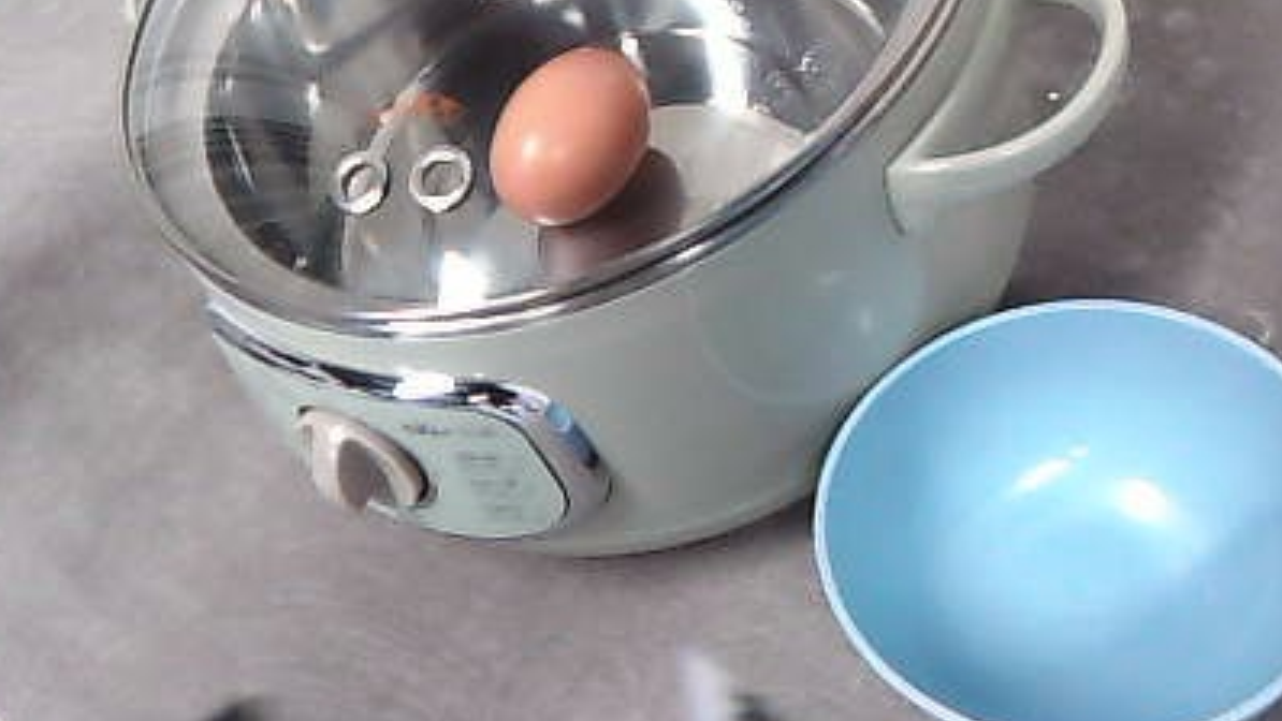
Question: Is a rightward move in the image the correct choice for getting from the egg at <574, 120> to the knob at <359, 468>?
Answer: No

Question: If you nudge a selection box from the egg at <574, 120> to the knob on this image using arrow keys, do you press right or left?
Answer: Left

Question: Which of the knob or the egg at <574, 120> leaves more empty space between itself and the top of the image?
Answer: The knob

